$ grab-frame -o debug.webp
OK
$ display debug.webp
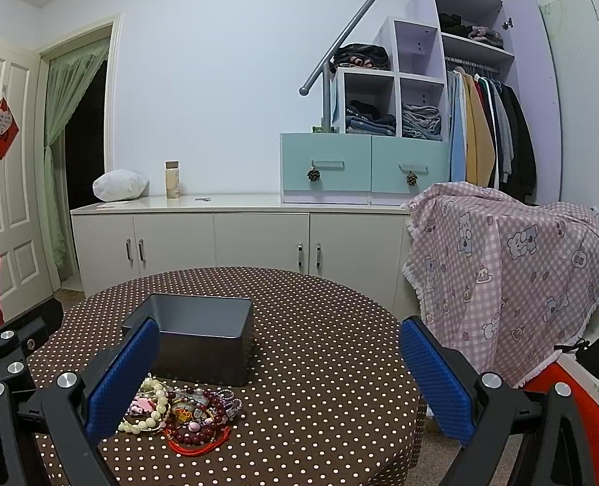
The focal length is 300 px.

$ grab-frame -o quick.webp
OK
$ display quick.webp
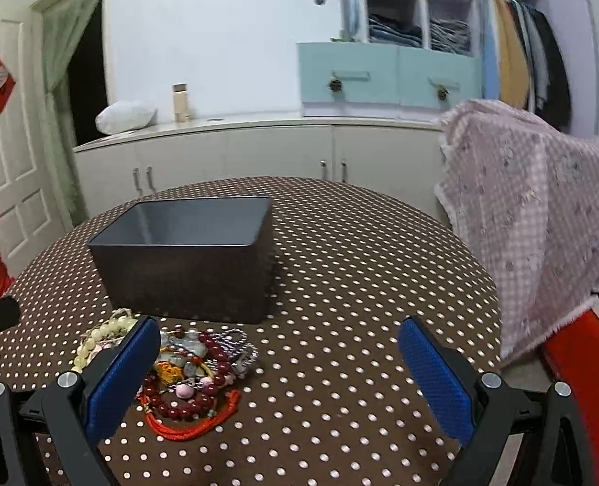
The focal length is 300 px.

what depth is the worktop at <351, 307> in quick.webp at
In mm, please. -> The camera is 231mm from the worktop at <351, 307> in quick.webp.
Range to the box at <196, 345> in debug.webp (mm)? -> 280mm or so.
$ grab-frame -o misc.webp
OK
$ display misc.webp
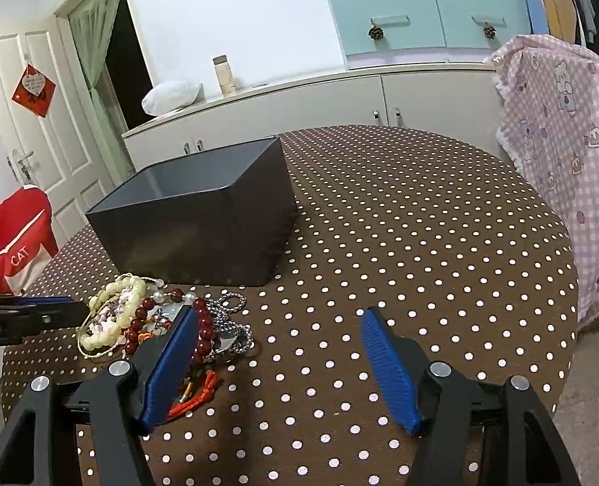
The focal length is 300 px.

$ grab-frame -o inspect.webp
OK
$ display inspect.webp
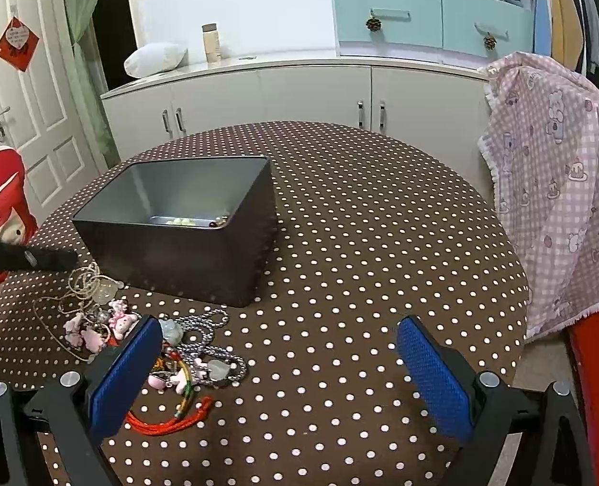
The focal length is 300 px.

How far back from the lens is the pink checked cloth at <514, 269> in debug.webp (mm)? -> Its depth is about 679mm.
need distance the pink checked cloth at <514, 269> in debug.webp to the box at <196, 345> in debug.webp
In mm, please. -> They're about 825mm apart.
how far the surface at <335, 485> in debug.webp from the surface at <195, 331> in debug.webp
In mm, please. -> About 201mm.
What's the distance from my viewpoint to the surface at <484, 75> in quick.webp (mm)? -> I'd estimate 848mm.
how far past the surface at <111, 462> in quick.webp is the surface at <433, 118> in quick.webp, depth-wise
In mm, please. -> It's 882mm farther away.
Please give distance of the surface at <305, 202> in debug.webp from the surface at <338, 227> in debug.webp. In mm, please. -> Just about 181mm.
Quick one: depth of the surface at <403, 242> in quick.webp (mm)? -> I'd estimate 319mm.
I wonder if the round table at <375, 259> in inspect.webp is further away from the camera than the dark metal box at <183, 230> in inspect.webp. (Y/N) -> Y
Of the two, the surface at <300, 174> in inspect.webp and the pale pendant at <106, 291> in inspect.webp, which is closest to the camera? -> The pale pendant at <106, 291> in inspect.webp is the nearer one.
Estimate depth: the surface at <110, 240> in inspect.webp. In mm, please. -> Around 182mm.
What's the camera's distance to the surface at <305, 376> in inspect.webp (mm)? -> The camera is 157mm from the surface at <305, 376> in inspect.webp.
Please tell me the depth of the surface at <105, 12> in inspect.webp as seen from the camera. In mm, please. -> It's about 1347mm away.
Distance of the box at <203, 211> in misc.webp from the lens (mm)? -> Roughly 157mm.
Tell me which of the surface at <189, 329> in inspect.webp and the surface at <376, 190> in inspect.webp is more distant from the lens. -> The surface at <376, 190> in inspect.webp is the more distant one.
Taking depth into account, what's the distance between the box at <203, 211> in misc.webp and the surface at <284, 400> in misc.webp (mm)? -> It comes to 106mm.
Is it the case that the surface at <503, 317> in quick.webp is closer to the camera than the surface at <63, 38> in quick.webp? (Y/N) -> Y
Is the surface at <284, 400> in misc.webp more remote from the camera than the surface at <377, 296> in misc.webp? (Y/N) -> N
